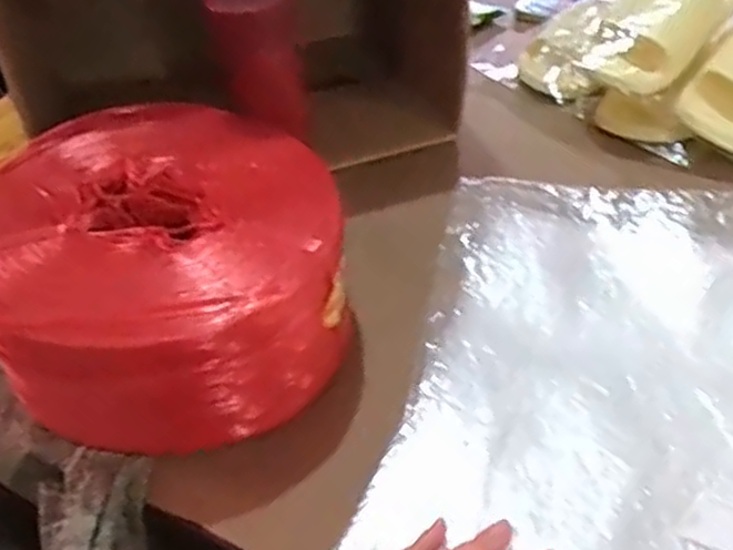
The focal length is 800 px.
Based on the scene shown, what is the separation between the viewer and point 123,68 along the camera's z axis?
952 millimetres

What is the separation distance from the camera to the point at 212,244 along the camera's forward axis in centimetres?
56.4

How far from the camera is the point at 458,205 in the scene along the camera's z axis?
2.155ft

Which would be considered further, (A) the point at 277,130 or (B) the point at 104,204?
(A) the point at 277,130

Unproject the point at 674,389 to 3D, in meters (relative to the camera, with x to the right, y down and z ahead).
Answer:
(0.203, 0.076, 0.530)

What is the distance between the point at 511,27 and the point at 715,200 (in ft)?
1.723

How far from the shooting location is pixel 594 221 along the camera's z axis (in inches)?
24.77

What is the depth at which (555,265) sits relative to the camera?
60.5 centimetres

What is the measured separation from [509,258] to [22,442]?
391 mm

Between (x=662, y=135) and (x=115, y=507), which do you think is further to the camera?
(x=662, y=135)

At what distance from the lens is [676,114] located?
81.1 centimetres

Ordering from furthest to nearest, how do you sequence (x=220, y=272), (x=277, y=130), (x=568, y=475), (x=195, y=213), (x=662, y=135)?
(x=662, y=135) → (x=277, y=130) → (x=195, y=213) → (x=220, y=272) → (x=568, y=475)

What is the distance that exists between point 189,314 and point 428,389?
163mm

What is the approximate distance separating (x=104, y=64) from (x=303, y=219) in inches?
18.98

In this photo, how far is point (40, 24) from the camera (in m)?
0.767

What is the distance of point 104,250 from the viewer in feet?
1.913

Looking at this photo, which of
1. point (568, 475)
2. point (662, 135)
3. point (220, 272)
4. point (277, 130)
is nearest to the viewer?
point (568, 475)

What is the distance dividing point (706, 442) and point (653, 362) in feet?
0.221

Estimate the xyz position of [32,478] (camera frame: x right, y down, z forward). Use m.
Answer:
(-0.249, 0.152, 0.599)

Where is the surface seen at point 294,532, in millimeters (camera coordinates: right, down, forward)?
(-51, 183, 571)

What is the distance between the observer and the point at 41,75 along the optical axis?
853 millimetres

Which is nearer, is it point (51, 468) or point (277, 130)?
point (51, 468)

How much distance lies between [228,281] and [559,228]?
0.262 meters
